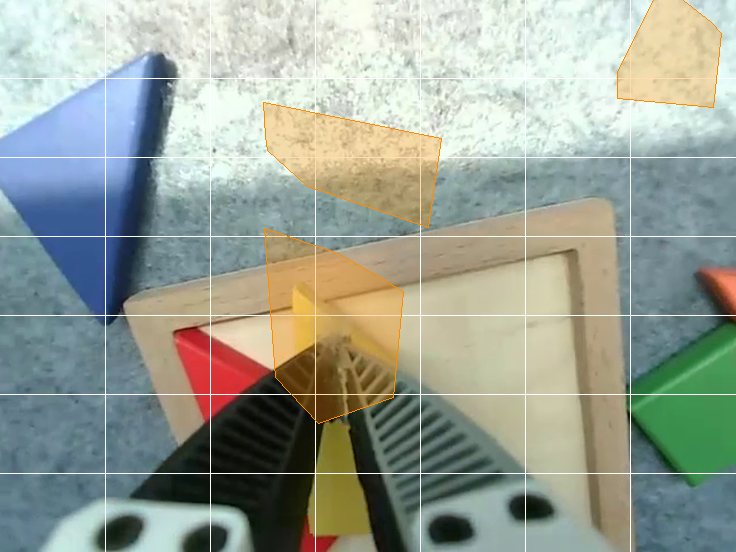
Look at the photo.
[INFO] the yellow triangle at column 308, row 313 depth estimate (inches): 5.1
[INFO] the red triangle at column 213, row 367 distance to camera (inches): 5.4
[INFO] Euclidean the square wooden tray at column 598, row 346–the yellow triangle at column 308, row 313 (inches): 3.0
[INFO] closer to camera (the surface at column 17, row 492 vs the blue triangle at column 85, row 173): blue triangle at column 85, row 173
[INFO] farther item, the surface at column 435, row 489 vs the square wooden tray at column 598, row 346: square wooden tray at column 598, row 346
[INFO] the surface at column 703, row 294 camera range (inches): 5.5
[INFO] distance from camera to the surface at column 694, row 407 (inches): 5.5
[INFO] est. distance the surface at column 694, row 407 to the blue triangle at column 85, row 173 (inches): 6.5
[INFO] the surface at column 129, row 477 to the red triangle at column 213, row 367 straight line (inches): 2.2
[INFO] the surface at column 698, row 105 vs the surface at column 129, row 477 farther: surface at column 129, row 477
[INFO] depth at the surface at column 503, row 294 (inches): 5.5
